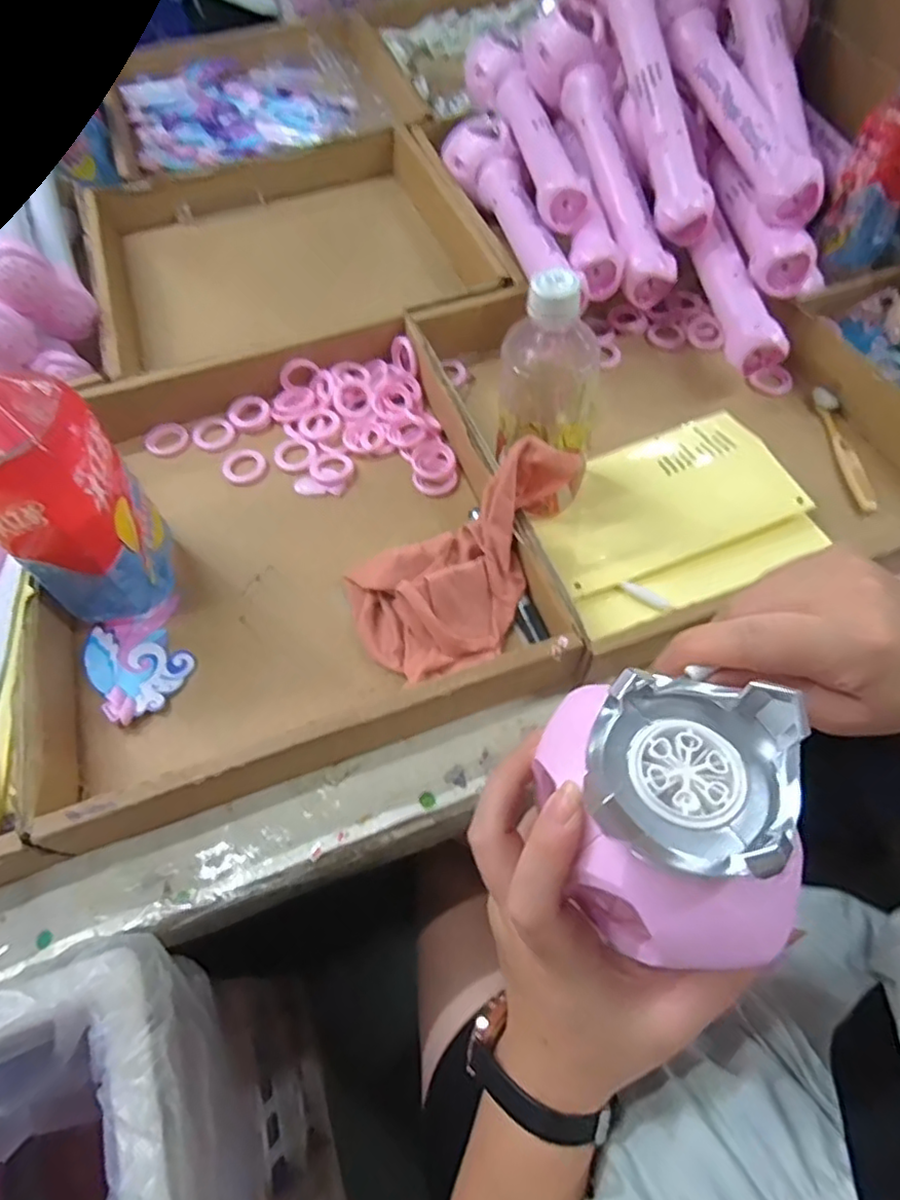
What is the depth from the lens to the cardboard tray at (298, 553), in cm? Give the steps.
Opposite edges: (25, 825), (554, 580)
Real size across the line of sight ~ 45.2 cm
Size in pixels = sqrt((554 - 25)**2 + (825 - 580)**2) = 583 px
Focal length ~ 630 px
Depth = focal length * real size / size in pixels = 630 * 45.2 / 583 = 48.8 cm
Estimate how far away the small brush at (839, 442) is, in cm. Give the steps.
Opposite edges: (818, 386), (869, 515)
Real size across the line of sight ~ 11.9 cm
Size in pixels = sqrt((869 - 818)**2 + (515 - 386)**2) = 139 px
Depth = focal length * real size / size in pixels = 630 * 11.9 / 139 = 53.9 cm
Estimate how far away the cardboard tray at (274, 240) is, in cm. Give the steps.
Opposite edges: (101, 353), (518, 267)
Real size across the line of sight ~ 48.3 cm
Size in pixels = sqrt((518 - 101)**2 + (353 - 267)**2) = 426 px
Depth = focal length * real size / size in pixels = 630 * 48.3 / 426 = 71.4 cm
